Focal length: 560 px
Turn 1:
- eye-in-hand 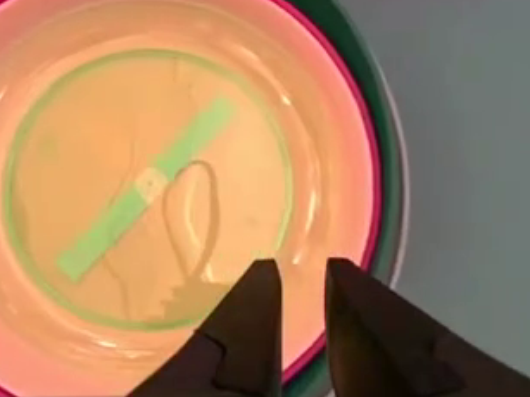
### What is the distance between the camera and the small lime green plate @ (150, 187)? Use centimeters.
24.2 centimeters.

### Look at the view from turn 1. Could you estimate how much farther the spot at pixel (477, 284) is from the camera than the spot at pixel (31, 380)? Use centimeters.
5.5 centimeters.

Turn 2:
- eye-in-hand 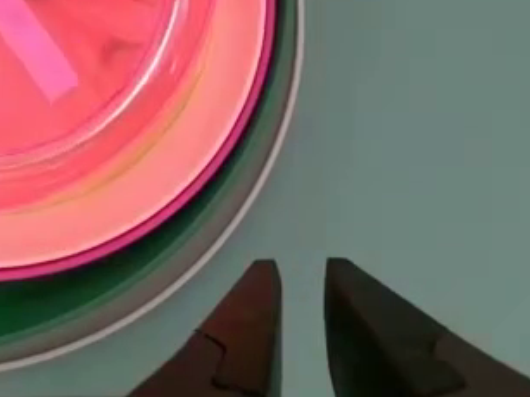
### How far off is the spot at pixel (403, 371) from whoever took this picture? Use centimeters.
6.6 centimeters.

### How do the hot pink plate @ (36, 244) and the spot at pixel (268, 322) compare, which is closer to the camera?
The spot at pixel (268, 322).

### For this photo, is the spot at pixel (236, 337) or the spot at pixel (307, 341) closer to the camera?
The spot at pixel (236, 337).

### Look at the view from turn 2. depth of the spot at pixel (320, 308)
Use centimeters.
23.5 centimeters.

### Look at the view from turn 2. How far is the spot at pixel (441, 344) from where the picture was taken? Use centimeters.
7.3 centimeters.

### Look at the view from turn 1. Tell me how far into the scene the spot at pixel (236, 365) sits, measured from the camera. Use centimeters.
6.6 centimeters.

